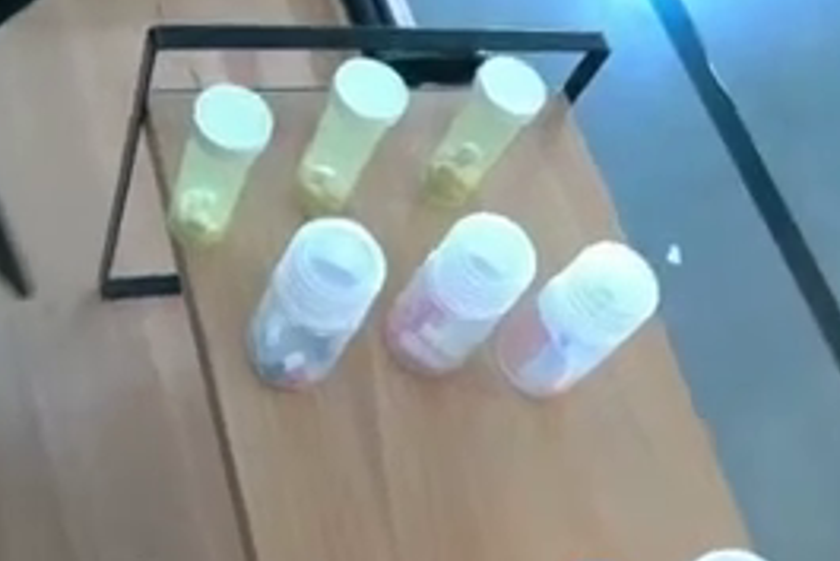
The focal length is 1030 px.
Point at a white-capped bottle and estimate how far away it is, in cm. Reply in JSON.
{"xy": [473, 274], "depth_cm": 33.9}
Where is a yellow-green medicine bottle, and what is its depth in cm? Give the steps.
Position in the image: (229, 115)
Edge pixels: (201, 246), (241, 86)
Apparent span = √((241 − 201)² + (246 − 86)²) = 165 px
Actual span ≈ 6.0 cm
Depth = focal length × actual span ÷ apparent span = 1030 × 6.0 ÷ 165 = 37.5 cm
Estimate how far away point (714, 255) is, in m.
1.911
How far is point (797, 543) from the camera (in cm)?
168.1
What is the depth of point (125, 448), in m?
0.500
